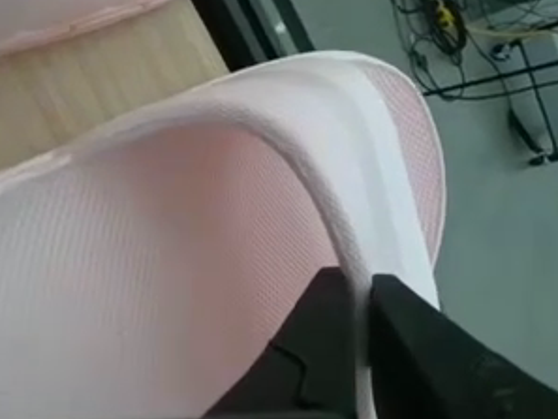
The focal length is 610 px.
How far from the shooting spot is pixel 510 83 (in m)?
2.39

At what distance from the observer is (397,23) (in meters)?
1.97

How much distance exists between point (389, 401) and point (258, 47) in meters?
0.18

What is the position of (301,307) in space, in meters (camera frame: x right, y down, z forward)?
(0.004, 0.015, 0.092)

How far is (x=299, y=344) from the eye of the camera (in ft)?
0.25

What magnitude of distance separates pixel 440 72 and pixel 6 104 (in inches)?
81.27

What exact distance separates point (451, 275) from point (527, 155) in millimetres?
834

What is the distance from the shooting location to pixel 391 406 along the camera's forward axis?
8.5 cm

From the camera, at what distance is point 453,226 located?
193.8 centimetres

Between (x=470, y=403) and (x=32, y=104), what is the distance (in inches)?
6.41

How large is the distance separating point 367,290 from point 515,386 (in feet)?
0.12

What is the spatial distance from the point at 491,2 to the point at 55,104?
8.145 feet

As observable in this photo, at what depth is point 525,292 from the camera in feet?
7.19

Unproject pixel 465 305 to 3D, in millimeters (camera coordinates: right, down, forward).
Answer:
(591, 304, 1899)

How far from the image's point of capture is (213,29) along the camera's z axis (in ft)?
0.77

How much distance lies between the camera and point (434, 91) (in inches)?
79.86

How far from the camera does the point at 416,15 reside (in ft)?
6.76

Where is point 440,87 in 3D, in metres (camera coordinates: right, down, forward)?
(0.561, -0.423, 2.069)
